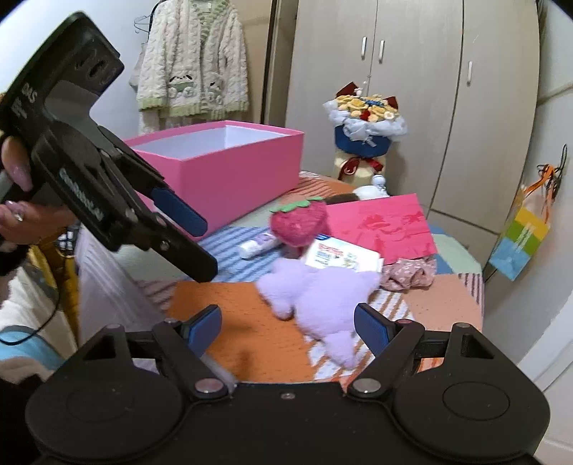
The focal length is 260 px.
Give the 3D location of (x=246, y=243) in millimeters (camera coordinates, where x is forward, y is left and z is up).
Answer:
(306, 47, 6)

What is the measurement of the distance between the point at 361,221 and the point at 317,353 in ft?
0.57

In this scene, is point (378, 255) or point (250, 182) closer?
point (378, 255)

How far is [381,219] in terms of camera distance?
1.038ft

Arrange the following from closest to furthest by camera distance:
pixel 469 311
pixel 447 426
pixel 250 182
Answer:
pixel 447 426 < pixel 469 311 < pixel 250 182

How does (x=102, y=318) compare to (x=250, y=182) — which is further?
(x=250, y=182)

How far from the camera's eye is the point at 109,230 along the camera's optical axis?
101 mm

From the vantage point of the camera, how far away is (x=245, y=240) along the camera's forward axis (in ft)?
1.12

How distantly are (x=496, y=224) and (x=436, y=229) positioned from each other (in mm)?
686

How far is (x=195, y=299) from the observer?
0.24m

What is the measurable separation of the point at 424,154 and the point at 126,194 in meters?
1.05

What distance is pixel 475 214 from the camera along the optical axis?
882mm

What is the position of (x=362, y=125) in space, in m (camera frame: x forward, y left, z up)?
(0.717, -0.228, 0.371)

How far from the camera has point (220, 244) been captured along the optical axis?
32.7 cm

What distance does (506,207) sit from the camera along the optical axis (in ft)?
2.61

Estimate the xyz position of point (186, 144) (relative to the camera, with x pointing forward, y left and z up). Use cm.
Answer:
(47.5, 19.8, 20.8)

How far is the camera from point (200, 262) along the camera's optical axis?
15.3 cm

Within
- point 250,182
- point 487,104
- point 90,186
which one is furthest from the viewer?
point 487,104

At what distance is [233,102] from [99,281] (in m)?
1.16

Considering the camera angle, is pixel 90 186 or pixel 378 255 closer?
pixel 90 186

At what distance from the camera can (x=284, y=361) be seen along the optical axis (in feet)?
0.65

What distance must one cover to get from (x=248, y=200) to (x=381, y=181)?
19.7 centimetres

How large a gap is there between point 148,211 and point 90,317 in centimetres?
15.9
